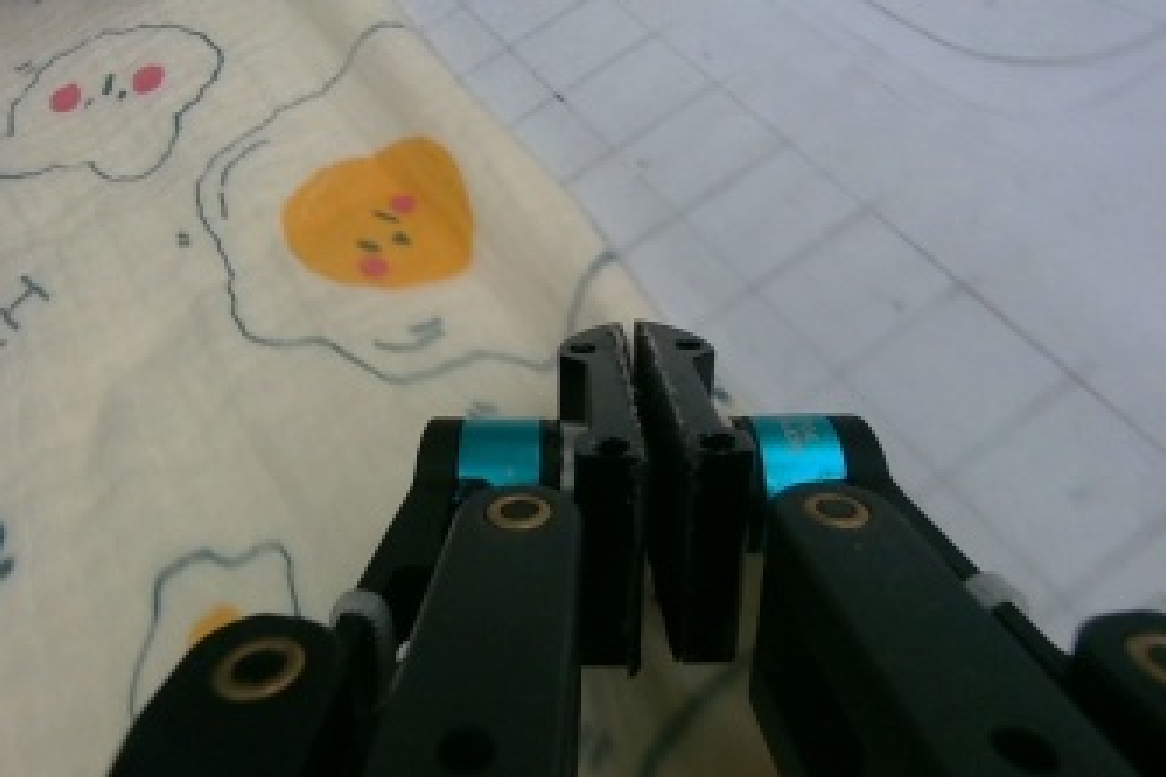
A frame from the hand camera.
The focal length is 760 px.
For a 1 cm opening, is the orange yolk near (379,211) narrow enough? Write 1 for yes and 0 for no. 0
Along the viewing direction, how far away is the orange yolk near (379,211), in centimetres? About 14.4 cm from the camera.
